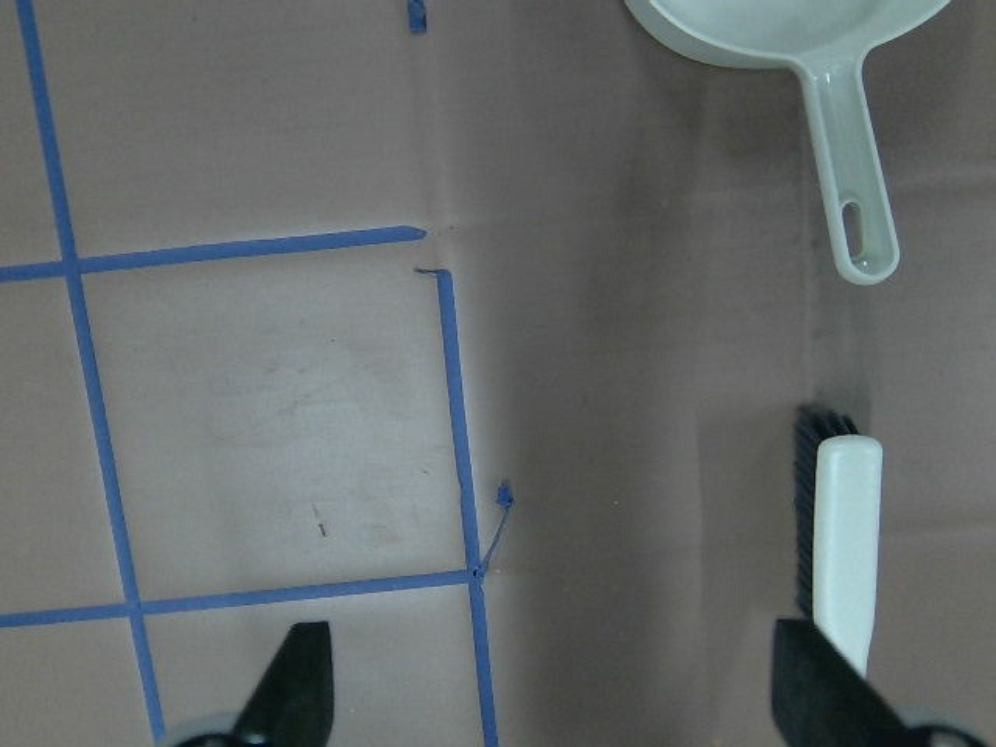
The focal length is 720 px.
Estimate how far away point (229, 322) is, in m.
0.48
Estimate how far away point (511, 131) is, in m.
0.46
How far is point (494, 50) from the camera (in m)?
0.45
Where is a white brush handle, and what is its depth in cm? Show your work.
Location: (848, 459)
Edge pixels: (815, 554), (877, 556)
Apparent size = √((877 − 815)² + (556 − 554)²) = 62 px
True size ≈ 3.8 cm
Distance from the camera = focal length × true size ÷ apparent size = 720 × 3.8 ÷ 62 = 44.1 cm
